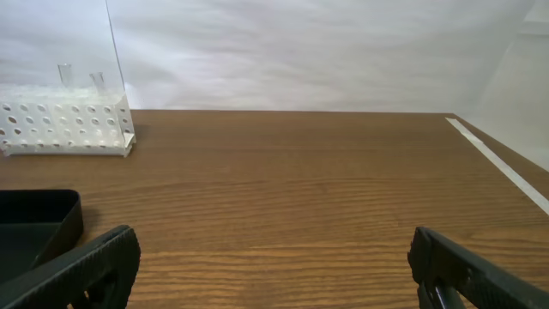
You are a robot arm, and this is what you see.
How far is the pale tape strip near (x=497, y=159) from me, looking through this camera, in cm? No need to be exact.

52 centimetres

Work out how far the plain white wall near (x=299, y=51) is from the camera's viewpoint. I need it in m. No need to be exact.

0.57 metres

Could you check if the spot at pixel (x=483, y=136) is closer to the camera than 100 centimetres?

yes

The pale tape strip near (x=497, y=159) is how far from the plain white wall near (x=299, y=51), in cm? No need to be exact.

43 centimetres

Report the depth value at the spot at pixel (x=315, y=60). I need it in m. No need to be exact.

0.59 metres

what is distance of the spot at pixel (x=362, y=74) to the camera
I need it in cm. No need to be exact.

61 centimetres

